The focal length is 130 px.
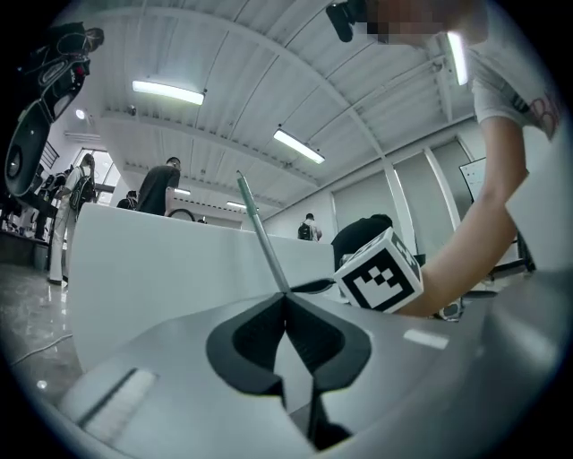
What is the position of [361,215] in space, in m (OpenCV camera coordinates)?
(1.826, -0.316, 2.985)

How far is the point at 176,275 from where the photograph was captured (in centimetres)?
18.8

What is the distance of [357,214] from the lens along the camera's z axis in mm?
3051

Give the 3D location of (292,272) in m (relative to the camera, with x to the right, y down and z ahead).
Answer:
(0.019, 0.112, 0.339)

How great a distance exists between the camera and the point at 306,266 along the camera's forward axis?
1.228ft

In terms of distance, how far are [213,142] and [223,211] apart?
3.194m

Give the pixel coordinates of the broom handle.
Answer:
(260, 238)

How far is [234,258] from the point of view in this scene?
0.257 meters

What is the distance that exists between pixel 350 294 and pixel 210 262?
230 millimetres

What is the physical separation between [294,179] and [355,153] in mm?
1744

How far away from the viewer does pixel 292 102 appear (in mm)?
1659

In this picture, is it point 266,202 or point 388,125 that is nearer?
point 388,125

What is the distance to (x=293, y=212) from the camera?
4689 mm

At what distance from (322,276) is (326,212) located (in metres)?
3.476

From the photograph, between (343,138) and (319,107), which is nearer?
(319,107)

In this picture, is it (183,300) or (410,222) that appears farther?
(410,222)

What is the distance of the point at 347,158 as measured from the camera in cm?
280.7

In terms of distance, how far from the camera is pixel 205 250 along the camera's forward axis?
0.228 meters
